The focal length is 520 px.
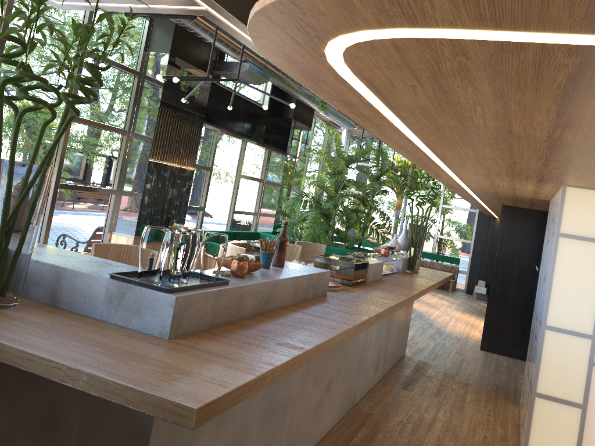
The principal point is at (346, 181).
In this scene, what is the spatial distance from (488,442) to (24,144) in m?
5.48

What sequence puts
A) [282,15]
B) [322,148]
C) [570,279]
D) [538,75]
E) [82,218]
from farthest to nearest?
[322,148], [82,218], [570,279], [538,75], [282,15]

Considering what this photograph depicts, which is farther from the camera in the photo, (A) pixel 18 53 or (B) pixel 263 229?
(B) pixel 263 229

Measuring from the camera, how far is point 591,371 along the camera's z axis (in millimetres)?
3475

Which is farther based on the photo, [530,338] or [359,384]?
[530,338]

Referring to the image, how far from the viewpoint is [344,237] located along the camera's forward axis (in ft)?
34.7

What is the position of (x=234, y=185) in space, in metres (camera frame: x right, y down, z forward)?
(-2.13, 0.07, 9.79)

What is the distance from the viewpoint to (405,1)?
3.39 ft

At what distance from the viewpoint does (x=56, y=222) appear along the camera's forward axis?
6176 millimetres

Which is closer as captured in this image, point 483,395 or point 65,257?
point 65,257

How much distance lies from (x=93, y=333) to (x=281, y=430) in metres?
1.52

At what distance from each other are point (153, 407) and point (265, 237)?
365 inches

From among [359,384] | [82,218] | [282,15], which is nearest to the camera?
[282,15]

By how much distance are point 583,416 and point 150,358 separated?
3068 millimetres

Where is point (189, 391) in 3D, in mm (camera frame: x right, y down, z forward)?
(-419, 558, 1375)

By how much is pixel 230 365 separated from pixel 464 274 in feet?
40.7

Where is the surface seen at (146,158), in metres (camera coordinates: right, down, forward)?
(-2.68, -0.31, 6.90)

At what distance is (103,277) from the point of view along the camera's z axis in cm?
190

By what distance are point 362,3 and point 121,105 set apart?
259 inches

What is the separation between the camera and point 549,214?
4.88m

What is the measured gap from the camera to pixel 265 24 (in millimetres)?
1312

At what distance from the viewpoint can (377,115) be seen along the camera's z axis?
2.27 metres

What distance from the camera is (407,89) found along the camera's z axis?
5.65 ft
